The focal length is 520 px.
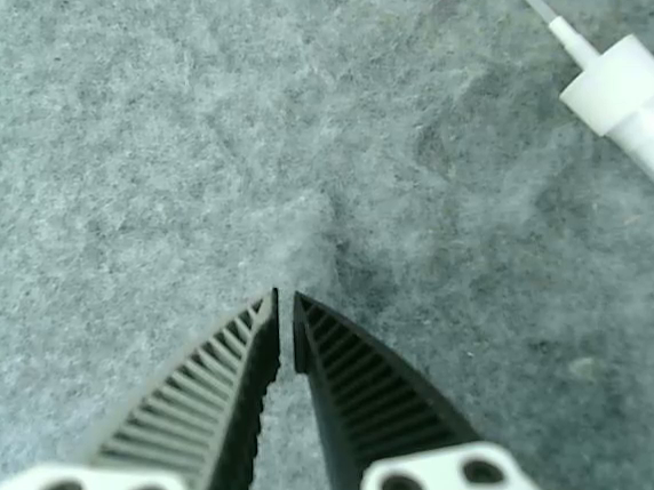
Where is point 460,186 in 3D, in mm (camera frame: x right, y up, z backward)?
(42, 19, -164)

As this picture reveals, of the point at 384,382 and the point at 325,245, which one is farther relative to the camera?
the point at 325,245

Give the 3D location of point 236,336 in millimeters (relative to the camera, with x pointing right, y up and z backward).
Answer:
(-21, -21, -118)

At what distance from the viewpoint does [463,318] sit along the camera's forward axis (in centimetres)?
16.2

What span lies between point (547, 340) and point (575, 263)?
0.03 m

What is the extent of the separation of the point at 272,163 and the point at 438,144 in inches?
2.13

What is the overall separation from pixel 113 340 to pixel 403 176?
0.361 ft

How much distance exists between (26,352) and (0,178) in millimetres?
62

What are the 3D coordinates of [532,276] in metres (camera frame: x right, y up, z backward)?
(0.063, -0.010, -0.158)

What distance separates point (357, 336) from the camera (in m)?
0.12

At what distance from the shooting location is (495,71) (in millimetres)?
161

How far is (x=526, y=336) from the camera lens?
6.19 inches

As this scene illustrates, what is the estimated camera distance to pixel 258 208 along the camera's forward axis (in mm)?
171

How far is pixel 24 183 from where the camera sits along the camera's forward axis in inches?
7.15

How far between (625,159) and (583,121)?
0.055 ft

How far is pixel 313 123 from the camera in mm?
169

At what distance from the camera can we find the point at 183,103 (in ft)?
0.58

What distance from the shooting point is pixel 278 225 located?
0.17 meters

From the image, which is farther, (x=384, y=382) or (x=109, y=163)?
(x=109, y=163)

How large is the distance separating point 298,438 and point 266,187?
8.1cm

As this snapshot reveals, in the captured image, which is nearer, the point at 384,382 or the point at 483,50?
the point at 384,382
